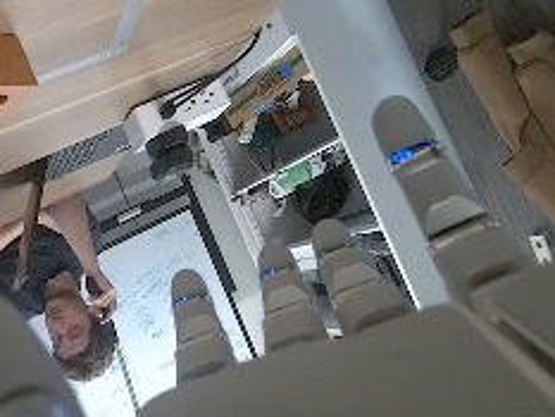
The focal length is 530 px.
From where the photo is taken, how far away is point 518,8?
61.21 inches

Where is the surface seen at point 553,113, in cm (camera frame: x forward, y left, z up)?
(145.5, -63.2, 21.1)

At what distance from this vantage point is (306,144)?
243.3 cm

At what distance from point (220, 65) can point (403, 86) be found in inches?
48.42

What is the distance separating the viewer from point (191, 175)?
8.402 ft

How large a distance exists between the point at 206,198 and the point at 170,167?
6.135ft

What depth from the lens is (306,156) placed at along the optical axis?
198.6cm

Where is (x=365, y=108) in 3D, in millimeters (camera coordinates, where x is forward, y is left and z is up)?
(1792, -257, 294)

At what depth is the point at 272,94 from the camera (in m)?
1.921

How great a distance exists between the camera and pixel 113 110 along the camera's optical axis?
0.665m

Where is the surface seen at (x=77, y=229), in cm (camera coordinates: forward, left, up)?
(146.3, 59.0, -5.8)

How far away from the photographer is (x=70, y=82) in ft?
1.604

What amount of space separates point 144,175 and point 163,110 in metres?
1.900

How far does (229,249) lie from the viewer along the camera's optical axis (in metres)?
2.567

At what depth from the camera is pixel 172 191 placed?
7.756 ft

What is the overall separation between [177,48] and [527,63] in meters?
1.120

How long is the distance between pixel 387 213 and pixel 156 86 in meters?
1.213
